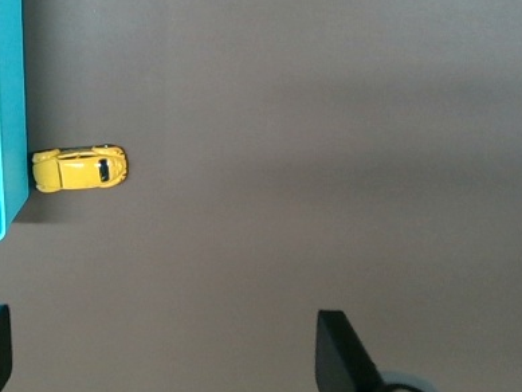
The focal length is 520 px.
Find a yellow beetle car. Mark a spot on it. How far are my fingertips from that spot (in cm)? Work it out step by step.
Where the fingertips would meet: at (164, 339), depth ~ 16.4 cm
Yellow beetle car: at (93, 167), depth ~ 57.5 cm
Ahead = object depth - fingertip depth = 57.5 - 16.4 = 41.1 cm
Right of the fingertips ~ -10.5 cm
Down from the fingertips ~ -3.5 cm
Total distance = sqrt(ahead**2 + right**2 + down**2) = sqrt(41.1**2 + (-10.5)**2 + (-3.5)**2) = 42.6 cm
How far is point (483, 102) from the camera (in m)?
0.582
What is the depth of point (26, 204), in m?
0.616
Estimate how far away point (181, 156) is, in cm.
60.0
